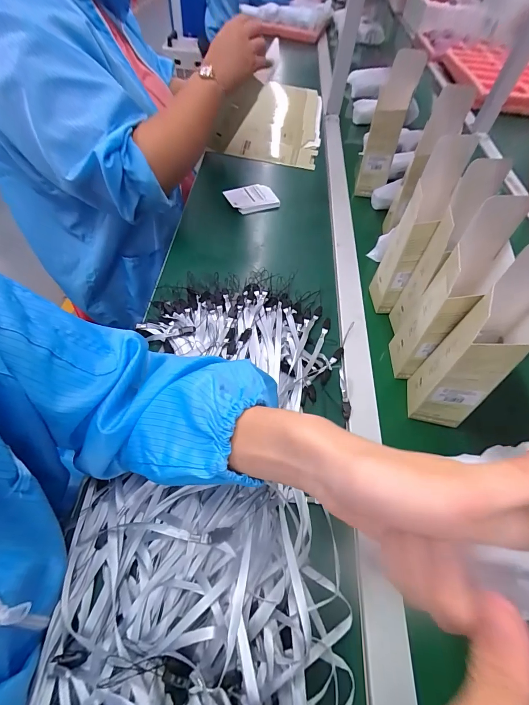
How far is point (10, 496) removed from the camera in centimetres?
24.0

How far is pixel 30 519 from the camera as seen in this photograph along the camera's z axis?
259 millimetres

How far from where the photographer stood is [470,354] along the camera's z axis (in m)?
0.32

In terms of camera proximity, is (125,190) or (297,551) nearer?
(297,551)

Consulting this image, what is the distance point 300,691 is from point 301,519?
4.87 inches

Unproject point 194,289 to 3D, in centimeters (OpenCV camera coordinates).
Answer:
(-11.3, -10.1, 52.8)

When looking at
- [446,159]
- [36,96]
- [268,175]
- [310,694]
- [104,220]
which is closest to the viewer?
[310,694]

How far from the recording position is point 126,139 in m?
0.49

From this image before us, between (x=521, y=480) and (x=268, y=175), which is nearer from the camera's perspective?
(x=521, y=480)

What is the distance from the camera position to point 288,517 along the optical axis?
33.2cm

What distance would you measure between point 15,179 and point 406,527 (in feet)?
2.90

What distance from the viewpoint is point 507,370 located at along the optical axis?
0.33m

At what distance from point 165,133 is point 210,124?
17.0 cm

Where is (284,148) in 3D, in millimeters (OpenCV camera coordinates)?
(52, -528, 849)

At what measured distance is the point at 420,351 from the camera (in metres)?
0.41

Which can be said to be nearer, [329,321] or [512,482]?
[512,482]

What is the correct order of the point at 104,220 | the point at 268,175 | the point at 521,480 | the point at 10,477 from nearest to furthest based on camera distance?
the point at 521,480 < the point at 10,477 < the point at 104,220 < the point at 268,175

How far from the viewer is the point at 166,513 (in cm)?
33.3

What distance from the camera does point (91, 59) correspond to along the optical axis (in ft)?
1.66

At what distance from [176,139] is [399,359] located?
809 millimetres

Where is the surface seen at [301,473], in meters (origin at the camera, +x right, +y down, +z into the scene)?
(0.022, 0.072, 0.194)

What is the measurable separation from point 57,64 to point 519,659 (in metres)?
0.77

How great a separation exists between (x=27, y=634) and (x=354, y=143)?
4.156 ft
